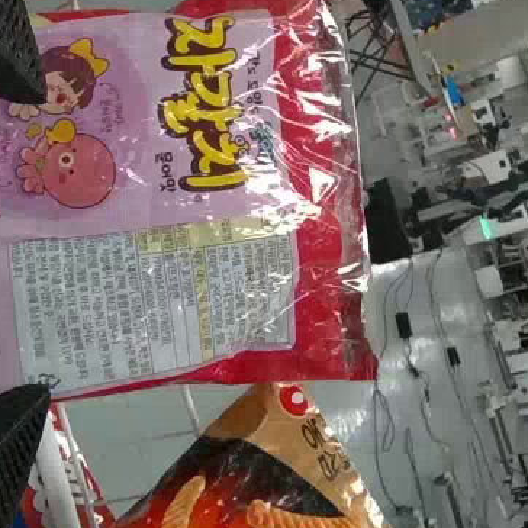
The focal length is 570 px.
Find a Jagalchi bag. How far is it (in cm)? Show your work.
Position in the image: (129, 208)
Endpoints: (66, 13), (104, 394)
Size in pixels = sqrt((104 - 66)**2 + (394 - 13)**2) = 383 px
Real size ~ 14.9 cm
Distance from the camera = focal length * real size / size in pixels = 570 * 14.9 / 383 = 22.2 cm
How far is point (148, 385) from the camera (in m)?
0.225
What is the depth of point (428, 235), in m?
4.529
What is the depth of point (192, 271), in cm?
21.5
